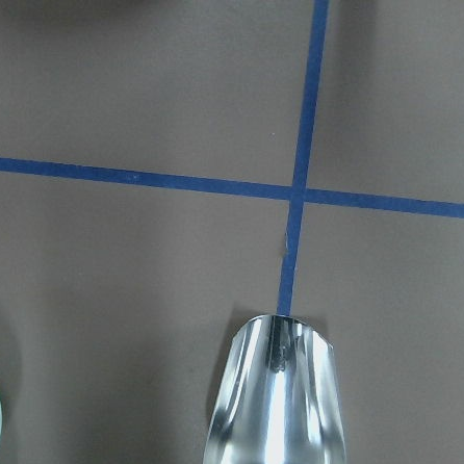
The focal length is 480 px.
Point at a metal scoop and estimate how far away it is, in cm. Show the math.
Location: (277, 441)
Edge pixels: (215, 407), (338, 407)
Span in the image = 338 − 215 = 123 px
Physical span ≈ 8.7 cm
Distance = focal length × physical span / span in the image = 480 × 8.7 / 123 = 34.0 cm
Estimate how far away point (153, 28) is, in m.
0.342
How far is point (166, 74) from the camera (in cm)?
34.4
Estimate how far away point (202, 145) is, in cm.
34.7
